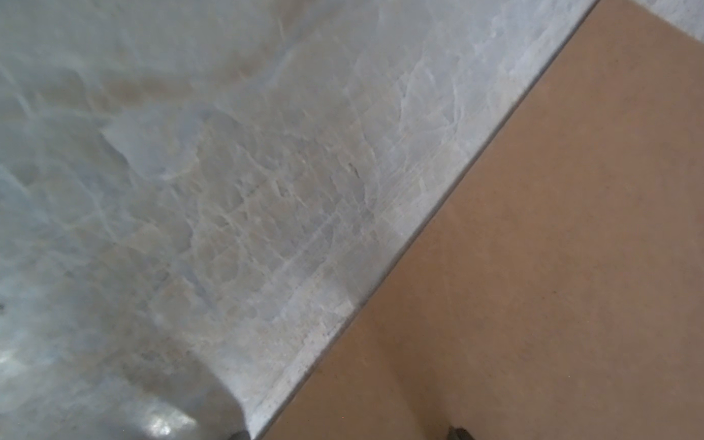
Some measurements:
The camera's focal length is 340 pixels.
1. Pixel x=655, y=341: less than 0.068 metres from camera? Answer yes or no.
no
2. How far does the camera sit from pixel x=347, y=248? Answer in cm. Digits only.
9.3
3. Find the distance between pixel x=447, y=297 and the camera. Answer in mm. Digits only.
101
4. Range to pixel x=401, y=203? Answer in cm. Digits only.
10.0
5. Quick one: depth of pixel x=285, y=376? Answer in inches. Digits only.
3.6
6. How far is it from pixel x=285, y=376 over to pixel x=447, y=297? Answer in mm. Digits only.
52
